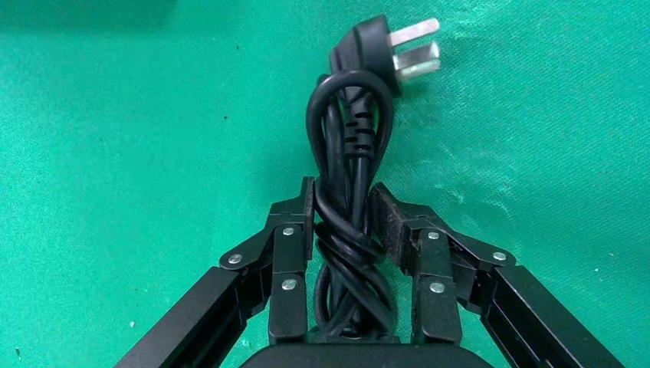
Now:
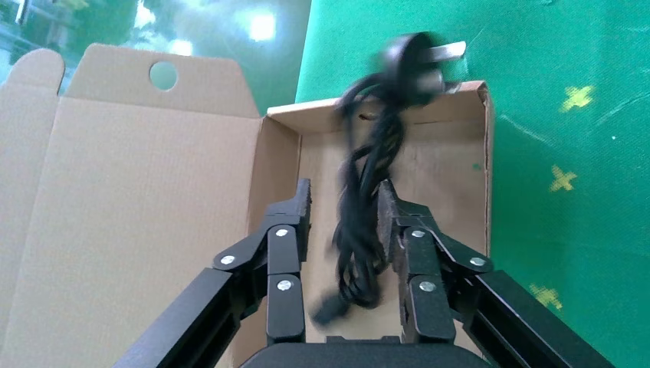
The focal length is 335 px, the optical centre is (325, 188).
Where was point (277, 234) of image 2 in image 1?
on the gripper
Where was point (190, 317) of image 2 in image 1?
on the gripper
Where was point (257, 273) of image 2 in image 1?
on the gripper
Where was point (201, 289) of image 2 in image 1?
on the gripper
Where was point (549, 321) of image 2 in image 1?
on the gripper
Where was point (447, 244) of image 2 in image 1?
on the gripper
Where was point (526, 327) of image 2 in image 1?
on the gripper
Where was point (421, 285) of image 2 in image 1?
on the gripper
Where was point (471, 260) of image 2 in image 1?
on the gripper
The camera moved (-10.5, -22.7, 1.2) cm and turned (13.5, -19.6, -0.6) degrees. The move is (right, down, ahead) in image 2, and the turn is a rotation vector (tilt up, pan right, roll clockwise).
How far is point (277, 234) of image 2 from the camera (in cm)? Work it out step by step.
Same point in image 1: it moves with the camera, so can't triangulate
Estimated depth ~ 11.6 cm
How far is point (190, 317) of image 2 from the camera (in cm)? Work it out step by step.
Same point in image 1: it moves with the camera, so can't triangulate
Estimated depth ~ 8.3 cm
